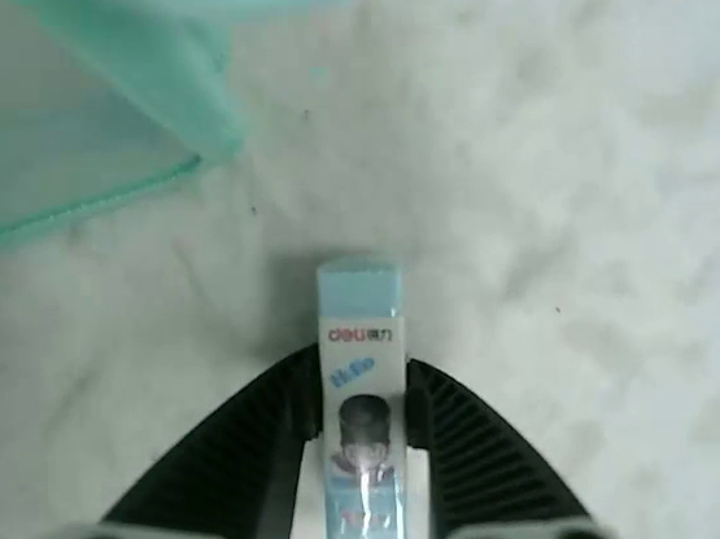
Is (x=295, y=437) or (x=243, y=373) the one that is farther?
(x=243, y=373)

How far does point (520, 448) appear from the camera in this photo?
10.0 centimetres

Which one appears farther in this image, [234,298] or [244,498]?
[234,298]

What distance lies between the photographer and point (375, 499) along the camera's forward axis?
0.130 metres

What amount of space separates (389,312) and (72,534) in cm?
6.7

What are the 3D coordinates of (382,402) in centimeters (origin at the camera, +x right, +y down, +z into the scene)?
(0.5, 2.9, 12.8)

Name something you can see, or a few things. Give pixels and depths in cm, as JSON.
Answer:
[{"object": "eraser", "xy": [365, 411], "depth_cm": 12.6}]

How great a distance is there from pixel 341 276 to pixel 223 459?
4.1cm

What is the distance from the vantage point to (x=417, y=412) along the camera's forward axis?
0.121 meters

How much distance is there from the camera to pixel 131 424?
16.4cm

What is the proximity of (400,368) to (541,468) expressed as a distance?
0.129 feet

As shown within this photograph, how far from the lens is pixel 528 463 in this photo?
0.097 metres

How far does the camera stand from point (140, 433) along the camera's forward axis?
0.539ft

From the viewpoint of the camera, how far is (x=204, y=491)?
0.310 feet

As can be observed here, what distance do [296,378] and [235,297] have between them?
4.6 cm

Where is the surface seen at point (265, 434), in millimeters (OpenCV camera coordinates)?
(-17, 30, 107)

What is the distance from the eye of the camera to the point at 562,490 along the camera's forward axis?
91mm
